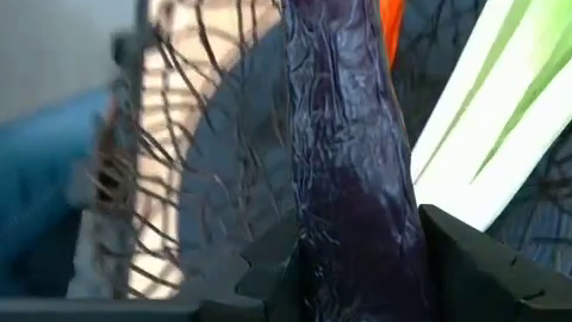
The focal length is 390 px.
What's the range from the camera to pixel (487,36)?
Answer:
~182 millimetres
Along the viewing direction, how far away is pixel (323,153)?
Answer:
~84 millimetres
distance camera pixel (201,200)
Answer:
~334 millimetres
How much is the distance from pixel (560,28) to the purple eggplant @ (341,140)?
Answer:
~148 millimetres
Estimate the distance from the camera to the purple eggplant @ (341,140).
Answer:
~82 millimetres
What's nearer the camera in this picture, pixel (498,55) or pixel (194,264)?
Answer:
Pixel (498,55)
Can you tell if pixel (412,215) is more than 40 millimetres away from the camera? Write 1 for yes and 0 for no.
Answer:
1
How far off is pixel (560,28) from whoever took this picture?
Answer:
~161 millimetres
